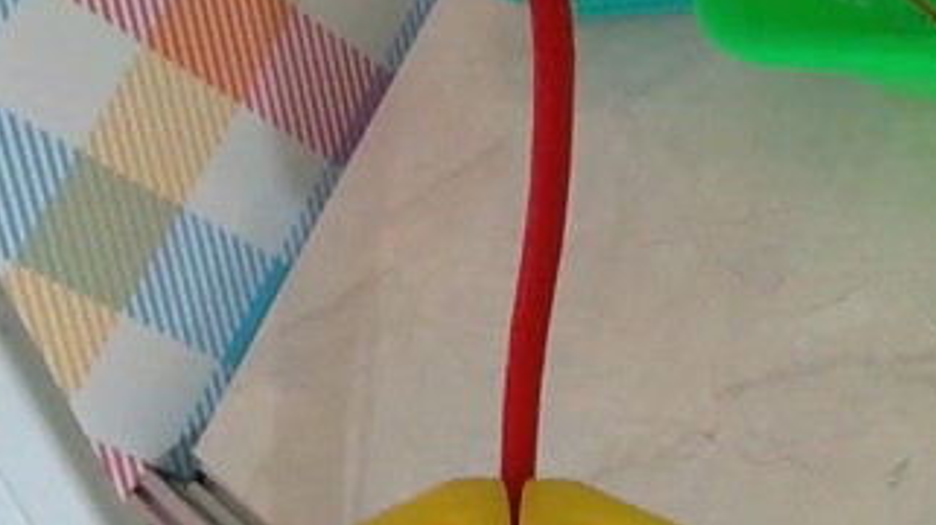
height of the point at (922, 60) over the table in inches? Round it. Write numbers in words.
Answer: Four inches
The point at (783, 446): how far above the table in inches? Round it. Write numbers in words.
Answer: Zero inches
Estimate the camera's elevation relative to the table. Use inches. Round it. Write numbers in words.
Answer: Fifteen inches
